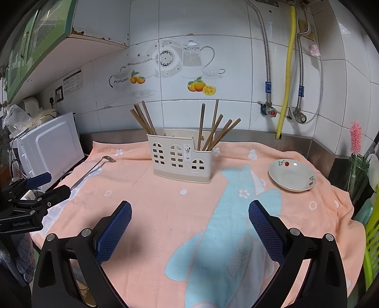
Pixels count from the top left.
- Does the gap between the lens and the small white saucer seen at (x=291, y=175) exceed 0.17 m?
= Yes.
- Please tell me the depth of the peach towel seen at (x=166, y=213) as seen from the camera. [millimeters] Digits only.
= 338
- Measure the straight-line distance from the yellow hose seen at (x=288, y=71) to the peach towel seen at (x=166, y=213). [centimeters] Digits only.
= 57.6
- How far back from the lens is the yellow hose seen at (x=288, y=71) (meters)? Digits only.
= 0.332
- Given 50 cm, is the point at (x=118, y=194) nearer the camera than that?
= Yes.
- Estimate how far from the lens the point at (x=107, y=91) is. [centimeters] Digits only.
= 50.5
